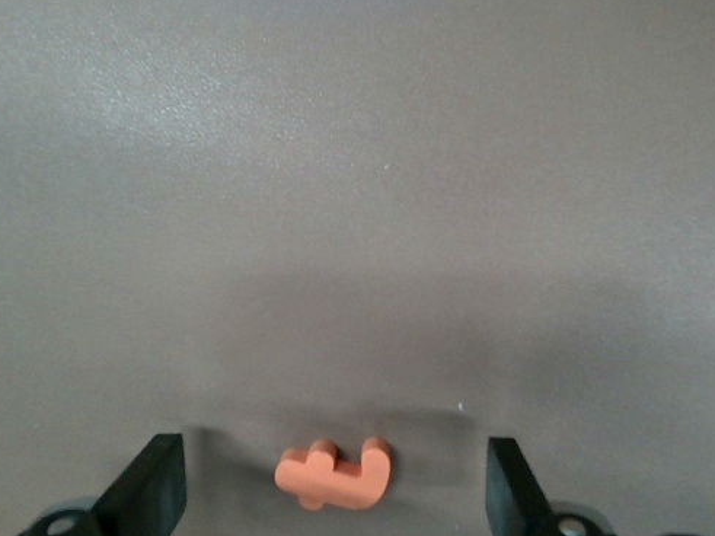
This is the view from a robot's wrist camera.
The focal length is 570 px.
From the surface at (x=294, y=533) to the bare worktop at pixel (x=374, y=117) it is 4.7 inches.
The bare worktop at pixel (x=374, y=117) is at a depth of 6.0 inches.
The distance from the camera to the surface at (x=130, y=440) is 6.4 inches.
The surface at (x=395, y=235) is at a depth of 6.1 inches.
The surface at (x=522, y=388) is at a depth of 6.2 inches.
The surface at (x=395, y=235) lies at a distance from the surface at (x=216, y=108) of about 2.4 inches.
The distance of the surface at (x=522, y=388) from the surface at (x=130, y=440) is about 4.4 inches.
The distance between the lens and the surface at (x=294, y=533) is 6.4 inches.
